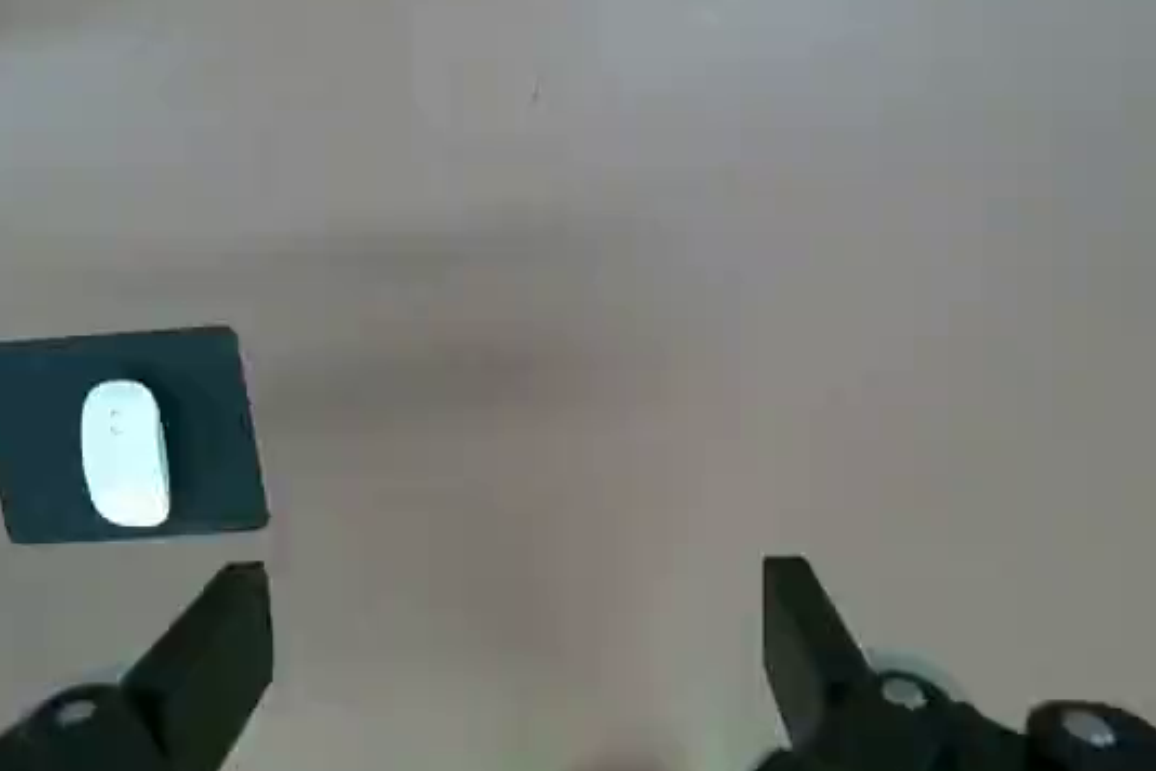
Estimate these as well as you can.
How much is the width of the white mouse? 6.3 centimetres
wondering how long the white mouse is Probably 11.1 centimetres.
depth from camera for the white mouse Close to 60.3 centimetres.
